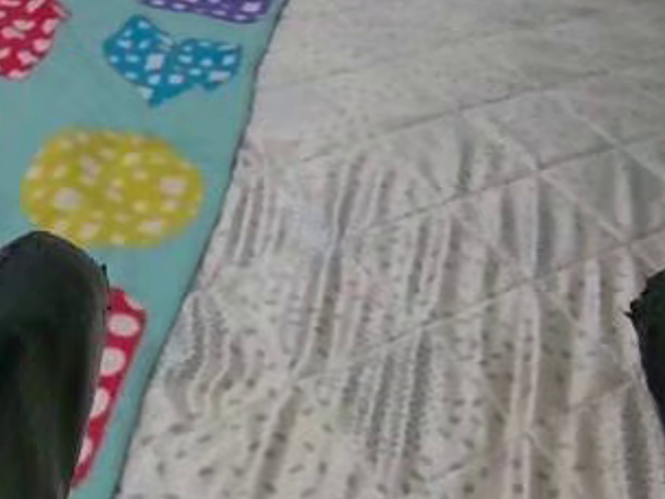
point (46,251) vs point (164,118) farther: point (164,118)
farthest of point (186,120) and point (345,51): point (345,51)
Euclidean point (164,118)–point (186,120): 1.8 centimeters
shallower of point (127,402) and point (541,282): point (127,402)
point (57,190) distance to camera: 63.4 centimeters
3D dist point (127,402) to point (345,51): 44.4 centimeters
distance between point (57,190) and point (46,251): 56.9 centimeters
